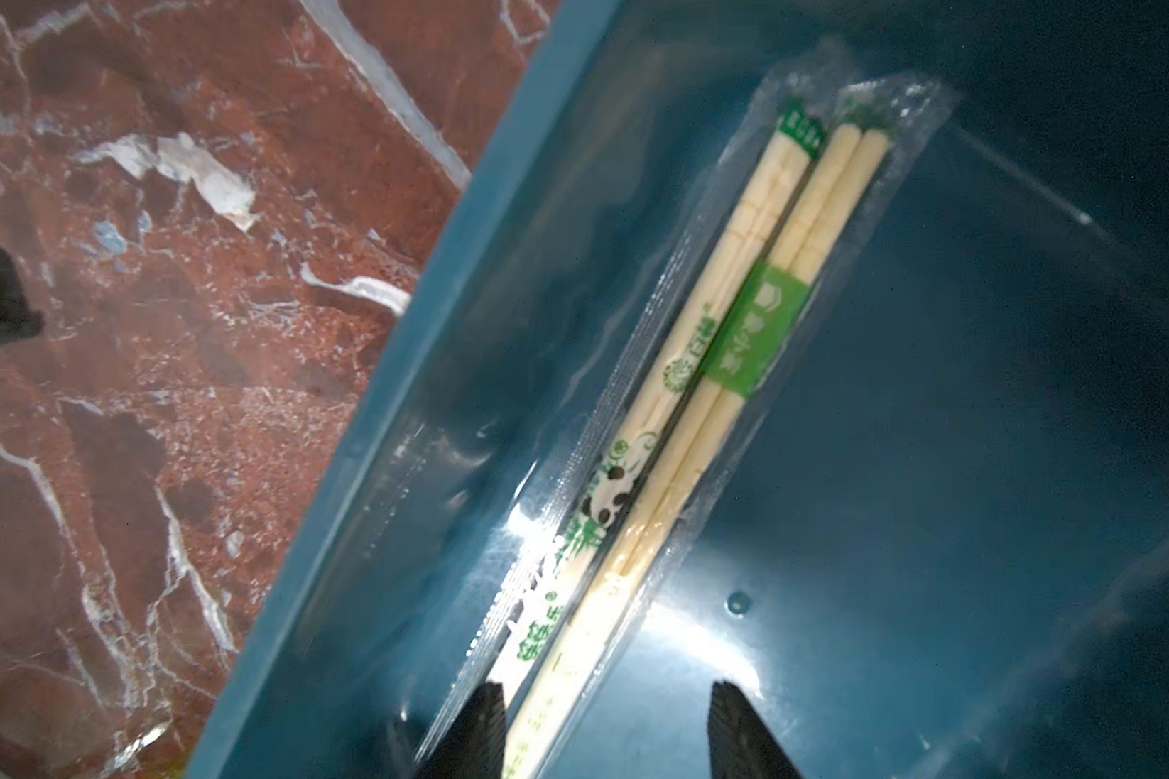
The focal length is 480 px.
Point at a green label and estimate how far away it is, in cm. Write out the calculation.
Position in the image: (772, 297)
Edges: (728, 315), (782, 344)
Apparent size = √((782 − 728)² + (344 − 315)²) = 61 px
Actual size ≈ 1.4 cm
Distance = focal length × actual size ÷ apparent size = 480 × 1.4 ÷ 61 = 11.0 cm
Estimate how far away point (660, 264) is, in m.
0.109
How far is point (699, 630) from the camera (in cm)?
12.9
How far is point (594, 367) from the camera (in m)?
0.115
